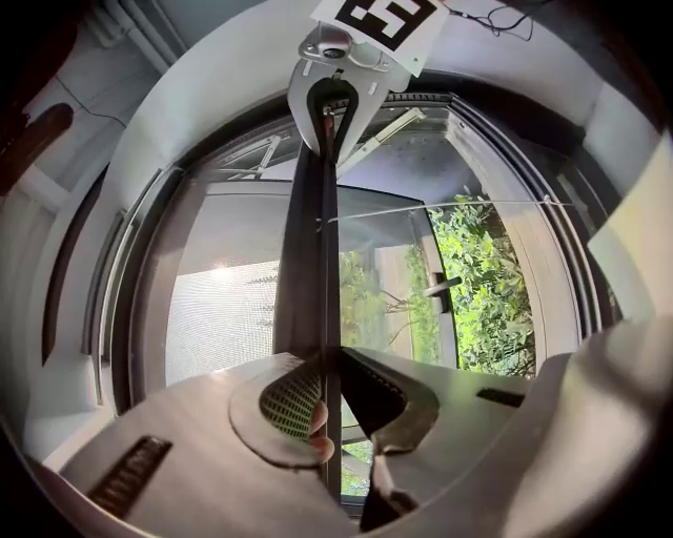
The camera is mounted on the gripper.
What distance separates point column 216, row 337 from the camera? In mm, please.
It's 297 mm away.
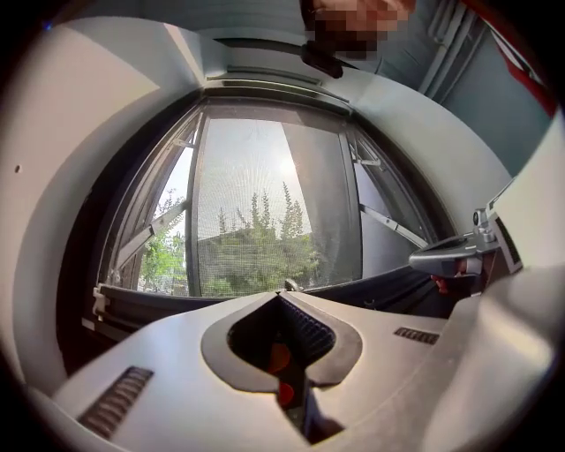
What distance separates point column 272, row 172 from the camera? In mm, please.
It's 510 mm away.
